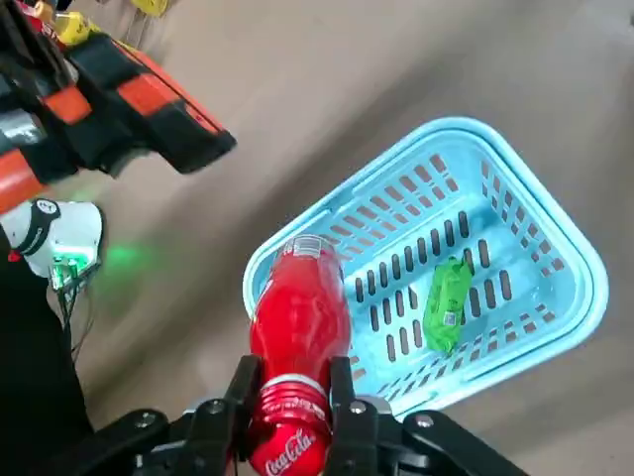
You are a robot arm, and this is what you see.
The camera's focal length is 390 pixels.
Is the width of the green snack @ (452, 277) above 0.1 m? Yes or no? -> no
